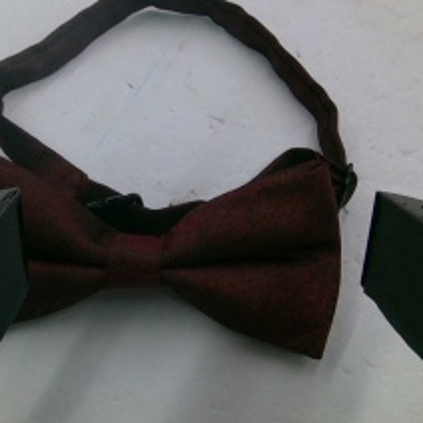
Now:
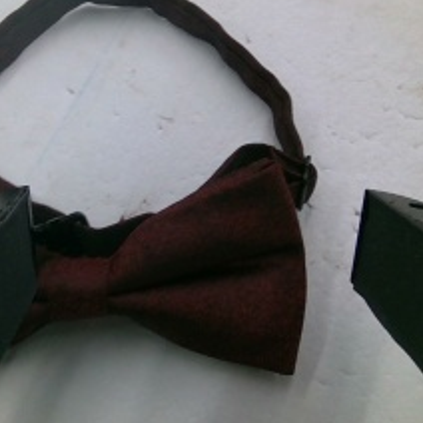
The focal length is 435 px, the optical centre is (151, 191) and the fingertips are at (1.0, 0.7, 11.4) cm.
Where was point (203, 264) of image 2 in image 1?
[249, 249]
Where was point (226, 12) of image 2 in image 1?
[280, 28]
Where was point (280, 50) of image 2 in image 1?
[328, 67]
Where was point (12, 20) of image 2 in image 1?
[83, 17]
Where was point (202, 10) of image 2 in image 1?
[261, 24]
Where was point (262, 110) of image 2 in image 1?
[307, 120]
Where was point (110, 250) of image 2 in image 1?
[163, 229]
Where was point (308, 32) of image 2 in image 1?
[356, 53]
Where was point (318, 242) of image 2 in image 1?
[351, 244]
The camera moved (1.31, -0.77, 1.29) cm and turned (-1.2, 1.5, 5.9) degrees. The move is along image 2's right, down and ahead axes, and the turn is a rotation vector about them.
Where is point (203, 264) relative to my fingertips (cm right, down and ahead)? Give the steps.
In image 1: (249, 249)
Lens distortion: small
Without the rotation = (249, 249) rotated by (1.2, -1.5, -5.9) degrees = (242, 230)
Disparity in x = 242 − 203 = 39 px
Pixels from centre = 242 − 151 = 91 px
Depth = (focal length × move right − pixels from centre × move ahead) ÷ disparity = (435 × 1.31 − 91 × 1.29) ÷ 39 = (569.85 − 117.39) ÷ 39 = 452.46 ÷ 39 = 11.6 cm
Right of the camera = (x − centre x) × depth ÷ focal length = (203 − 151) × 11.6 ÷ 435 = 1.4 cm
Down from the camera = (y − centre y) × depth ÷ focal length = (264 − 191) × 11.6 ÷ 435 = 1.9 cm
From the fingertips = (right, down, depth) − fingertips = (1.4, 1.9, 11.6) − (1.0, 0.7, 11.4) = (0.4, 1.2, 0.2) cm
Between the fingers? maybe
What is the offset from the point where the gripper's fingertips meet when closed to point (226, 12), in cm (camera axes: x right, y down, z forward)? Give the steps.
In image 1: (280, 28)
Lens distortion: small
Without the rotation = (280, 28) rotated by (1.2, -1.5, -5.9) degrees = (251, 7)
Disparity in x = 251 − 226 = 25 px
Pixels from centre = 251 − 151 = 100 px
Depth = (focal length × move right − pixels from centre × move ahead) ÷ disparity = (435 × 1.31 − 100 × 1.29) ÷ 25 = (569.85 − 129) ÷ 25 = 440.85 ÷ 25 = 17.6 cm
Right of the camera = (x − centre x) × depth ÷ focal length = (226 − 151) × 17.6 ÷ 435 = 3.0 cm
Down from the camera = (y − centre y) × depth ÷ focal length = (12 − 191) × 17.6 ÷ 435 = -7.2 cm
From the fingertips = (right, down, depth) − fingertips = (3.0, -7.2, 17.6) − (1.0, 0.7, 11.4) = (2.0, -7.9, 6.2) cm
Between the fingers? no
